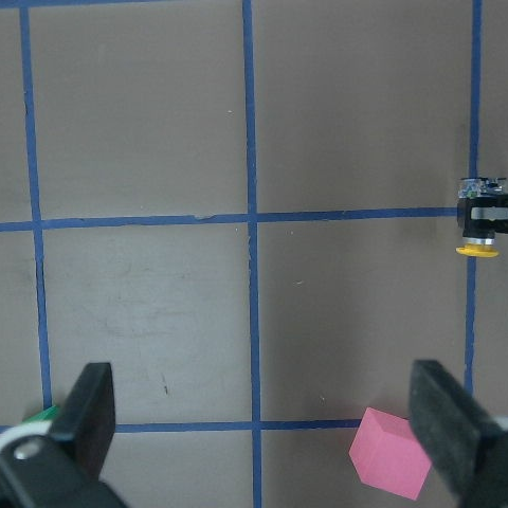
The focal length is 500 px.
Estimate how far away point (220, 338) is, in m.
0.55
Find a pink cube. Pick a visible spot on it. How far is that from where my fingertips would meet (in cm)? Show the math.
Where the fingertips would meet: at (261, 372), depth ≈ 15.9 cm
Pink cube: at (392, 463), depth ≈ 50.2 cm
Forward = object depth − fingertip depth = 50.2 − 15.9 = 34.3 cm
Right of the fingertips ≈ 15.8 cm
Down from the fingertips ≈ 17.5 cm
Total distance = √(forward² + right² + down²) = √(34.3² + 15.8² + 17.5²) = 41.6 cm
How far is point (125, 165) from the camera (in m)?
0.54
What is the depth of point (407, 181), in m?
0.53
